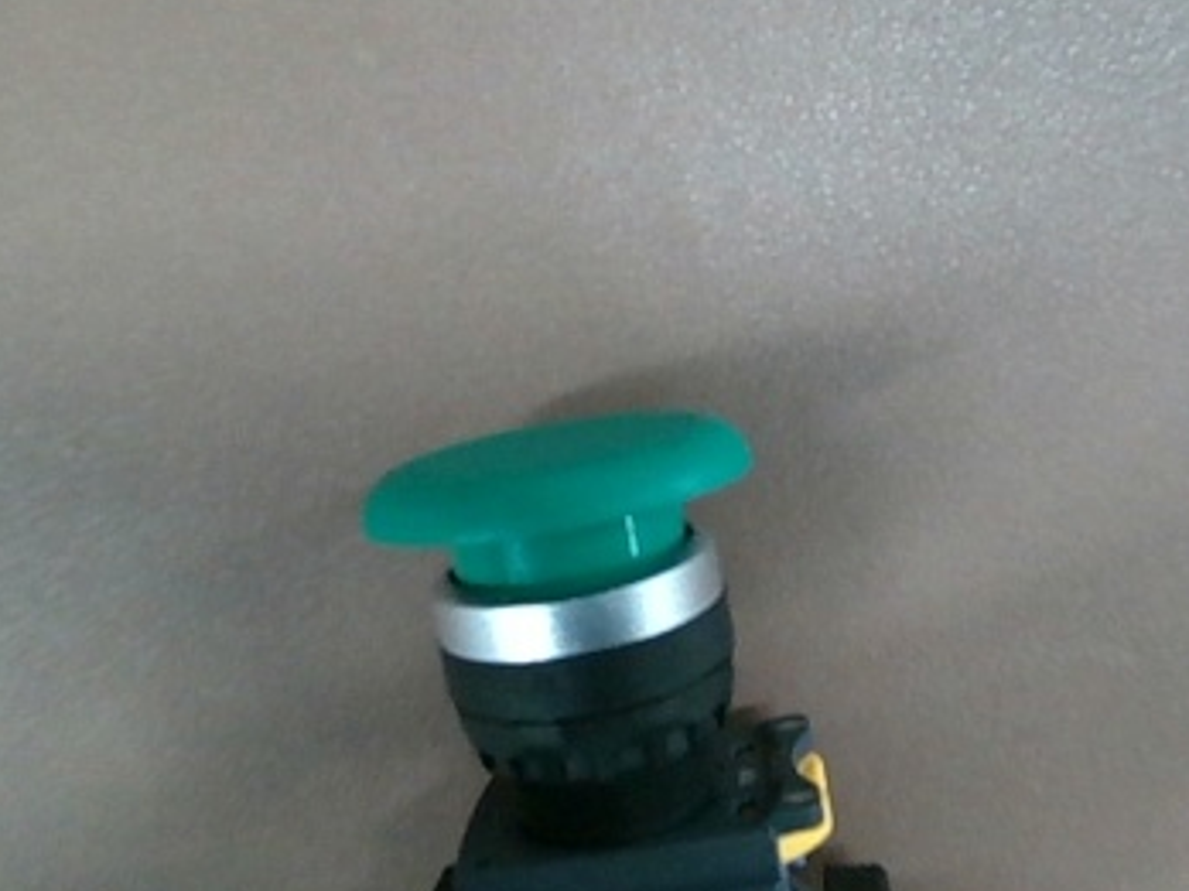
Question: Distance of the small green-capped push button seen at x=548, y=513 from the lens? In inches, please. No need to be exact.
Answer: 5 inches.

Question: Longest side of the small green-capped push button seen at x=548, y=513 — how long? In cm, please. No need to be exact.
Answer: 4 centimeters.

